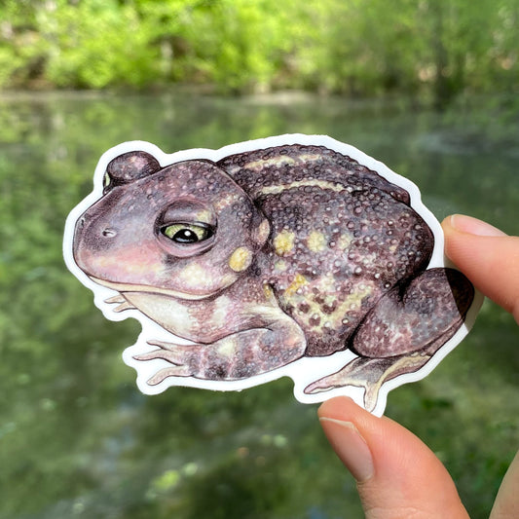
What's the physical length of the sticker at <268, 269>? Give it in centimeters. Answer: Approx. 7.6 cm.
